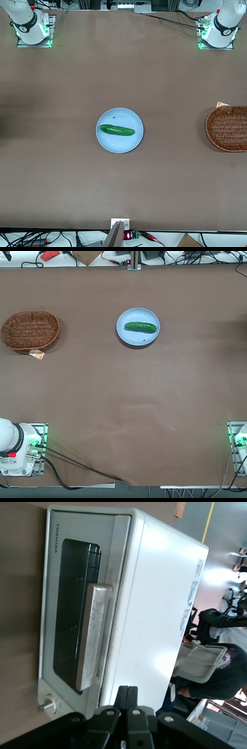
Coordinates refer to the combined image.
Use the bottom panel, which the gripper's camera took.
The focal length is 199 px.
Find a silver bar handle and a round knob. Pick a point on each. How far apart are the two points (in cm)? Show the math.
Silver bar handle: at (94, 634), depth: about 22.9 cm
Round knob: at (49, 705), depth: about 34.8 cm
Offset in the image plane: about 17.1 cm
Depth offset = 34.8 - 22.9 = 11.9 cm
Total distance = sqrt(offset in the image plane^2 + depth offset^2) = sqrt(17.1^2 + 11.9^2) = 20.8 cm
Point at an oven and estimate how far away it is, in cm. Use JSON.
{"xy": [153, 599], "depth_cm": 26.8}
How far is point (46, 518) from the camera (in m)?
0.319
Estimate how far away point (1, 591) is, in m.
0.307
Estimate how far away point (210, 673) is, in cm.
139.7
